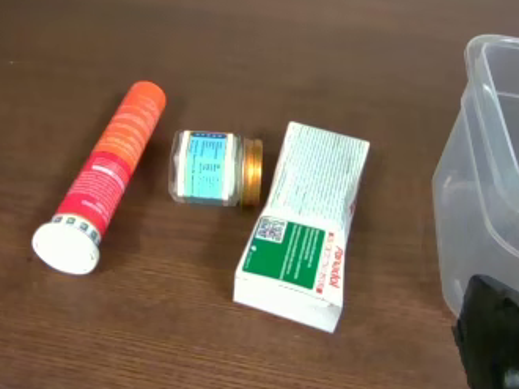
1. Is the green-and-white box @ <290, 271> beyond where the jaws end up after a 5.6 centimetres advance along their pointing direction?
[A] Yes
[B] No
A
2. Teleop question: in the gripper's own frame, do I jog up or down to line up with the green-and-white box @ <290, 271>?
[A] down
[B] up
A
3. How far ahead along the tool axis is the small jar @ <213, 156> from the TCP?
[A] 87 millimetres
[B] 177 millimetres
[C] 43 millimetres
B
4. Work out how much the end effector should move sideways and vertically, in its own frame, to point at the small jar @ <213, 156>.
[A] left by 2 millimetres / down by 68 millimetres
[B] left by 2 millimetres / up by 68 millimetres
A
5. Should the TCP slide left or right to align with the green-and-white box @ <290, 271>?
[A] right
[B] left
A
